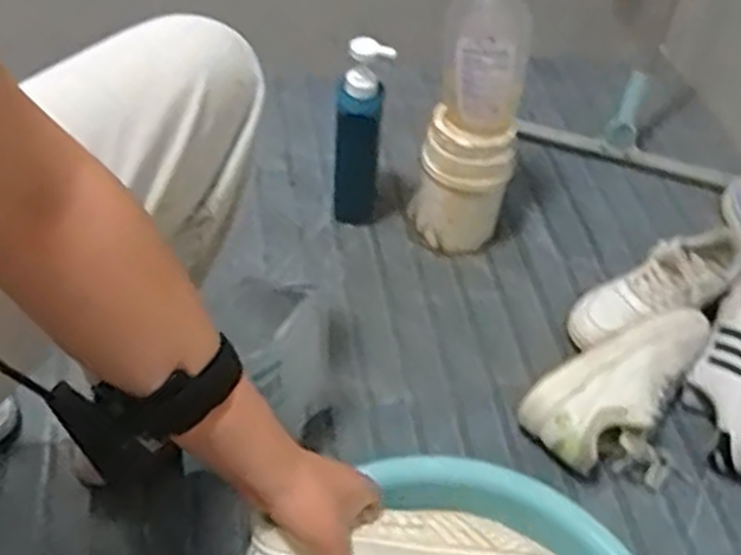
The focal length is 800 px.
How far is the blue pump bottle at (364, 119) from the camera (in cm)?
99.3
